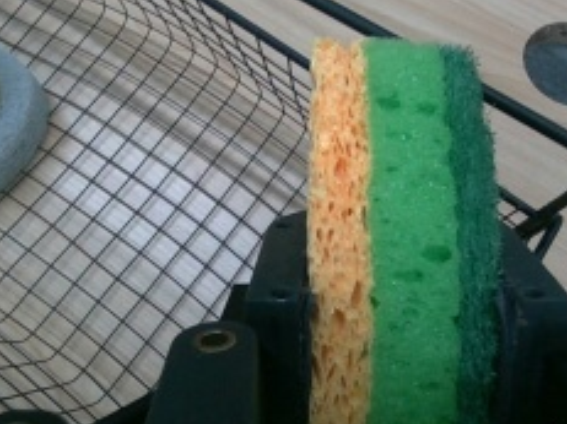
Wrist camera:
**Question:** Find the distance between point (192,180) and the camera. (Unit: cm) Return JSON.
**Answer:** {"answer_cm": 24.6}

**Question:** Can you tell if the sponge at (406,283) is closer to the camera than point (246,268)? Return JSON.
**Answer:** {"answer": true}

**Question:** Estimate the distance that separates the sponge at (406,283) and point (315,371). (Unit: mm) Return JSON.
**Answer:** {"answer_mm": 18}

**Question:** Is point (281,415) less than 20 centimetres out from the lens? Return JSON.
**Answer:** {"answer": true}

